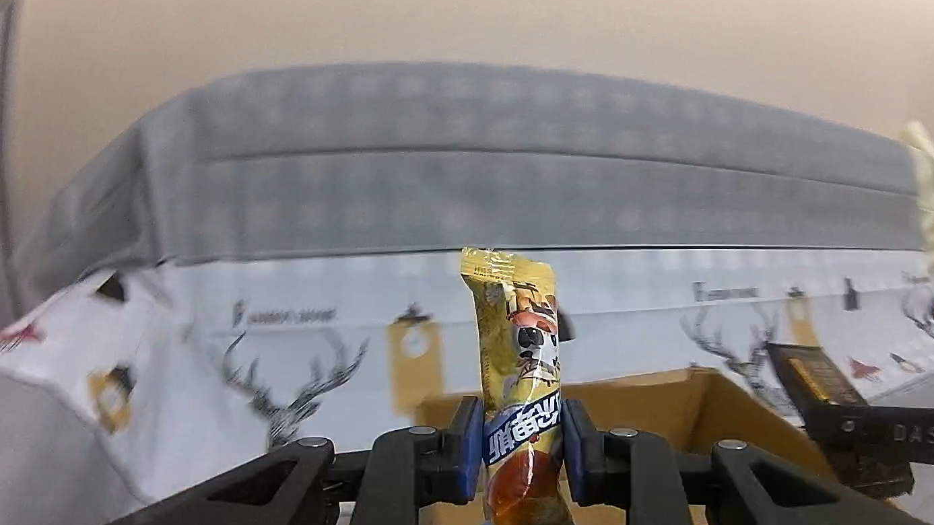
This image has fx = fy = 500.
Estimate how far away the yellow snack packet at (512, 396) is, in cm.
14.6
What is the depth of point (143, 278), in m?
0.48
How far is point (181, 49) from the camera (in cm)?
59.3
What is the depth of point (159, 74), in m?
0.59
